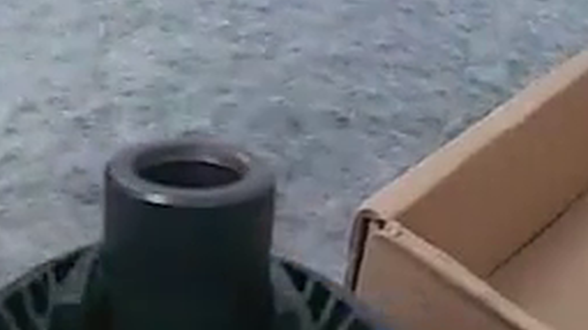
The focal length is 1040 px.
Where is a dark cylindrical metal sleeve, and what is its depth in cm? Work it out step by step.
Position in the image: (190, 204)
Opposite edges: (107, 316), (269, 320)
Size in the image = √((269 − 107)² + (320 − 316)²) = 162 px
Actual size ≈ 1.7 cm
Depth = focal length × actual size / size in the image = 1040 × 1.7 / 162 = 10.9 cm
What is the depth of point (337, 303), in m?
0.111
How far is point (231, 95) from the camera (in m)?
0.301
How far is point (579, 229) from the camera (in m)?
0.249
